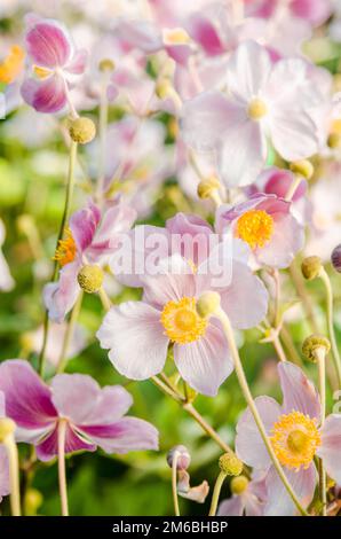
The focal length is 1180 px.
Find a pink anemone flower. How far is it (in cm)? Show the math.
Pixel: (183, 322)
Endpoints: (109, 358), (262, 283)
Size in the image = √((262 − 109)² + (358 − 283)²) = 170 px
Real size ≈ 6.6 cm
Distance from the camera = focal length × real size / size in the image = 1180 × 6.6 / 170 = 45.8 cm
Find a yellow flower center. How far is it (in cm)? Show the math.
Pixel: (295, 439)
Endpoints: (294, 412), (296, 470)
Size in the image = √((296 − 294)² + (470 − 412)²) = 58 px
Real size ≈ 2.2 cm
Distance from the camera = focal length × real size / size in the image = 1180 × 2.2 / 58 = 44.8 cm
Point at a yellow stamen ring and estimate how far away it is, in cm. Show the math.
Pixel: (183, 321)
Endpoints: (172, 302), (193, 341)
Size in the image = √((193 − 172)² + (341 − 302)²) = 44 px
Real size ≈ 1.7 cm
Distance from the camera = focal length × real size / size in the image = 1180 × 1.7 / 44 = 45.6 cm
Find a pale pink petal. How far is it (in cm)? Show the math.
Pixel: (124, 436)
Endpoints: (80, 431), (158, 436)
Size in the image = √((158 − 80)² + (436 − 431)²) = 78 px
Real size ≈ 2.9 cm
Distance from the camera = focal length × real size / size in the image = 1180 × 2.9 / 78 = 43.9 cm
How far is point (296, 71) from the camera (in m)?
0.504
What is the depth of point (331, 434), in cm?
44.5
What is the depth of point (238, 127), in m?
0.514
